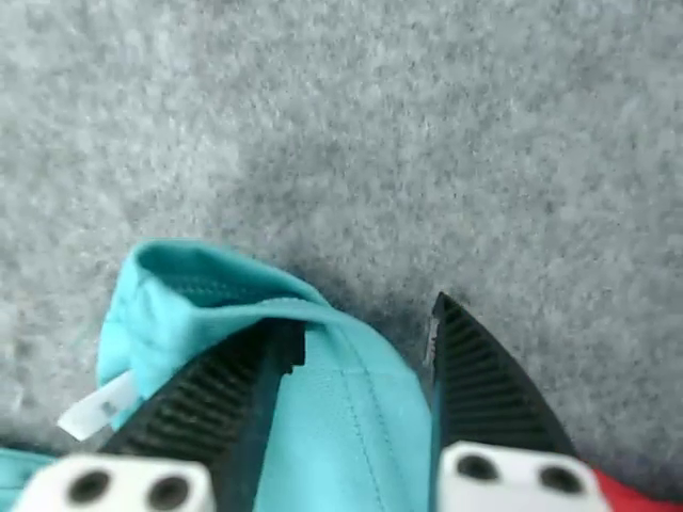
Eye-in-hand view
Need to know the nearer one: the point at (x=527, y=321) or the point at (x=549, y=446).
The point at (x=549, y=446).
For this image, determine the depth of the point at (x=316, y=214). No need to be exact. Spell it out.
Thirteen centimetres.
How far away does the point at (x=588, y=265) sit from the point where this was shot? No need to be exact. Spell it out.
Thirteen centimetres.
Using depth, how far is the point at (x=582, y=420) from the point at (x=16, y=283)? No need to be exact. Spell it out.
Seventeen centimetres.
